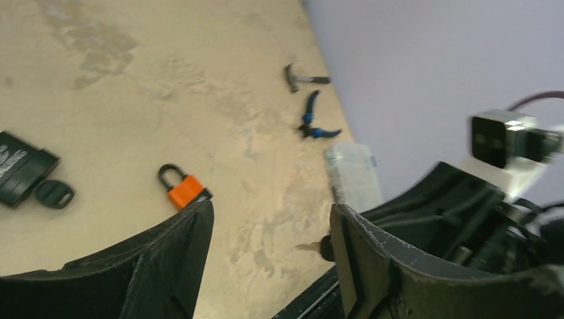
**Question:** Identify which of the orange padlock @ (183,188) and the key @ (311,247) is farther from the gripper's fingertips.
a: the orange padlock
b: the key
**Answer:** b

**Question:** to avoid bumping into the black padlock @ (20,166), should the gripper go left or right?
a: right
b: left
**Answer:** a

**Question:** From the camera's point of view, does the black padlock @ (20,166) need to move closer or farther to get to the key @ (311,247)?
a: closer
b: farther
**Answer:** b

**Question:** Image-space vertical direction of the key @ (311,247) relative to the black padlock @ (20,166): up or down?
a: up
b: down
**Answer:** b

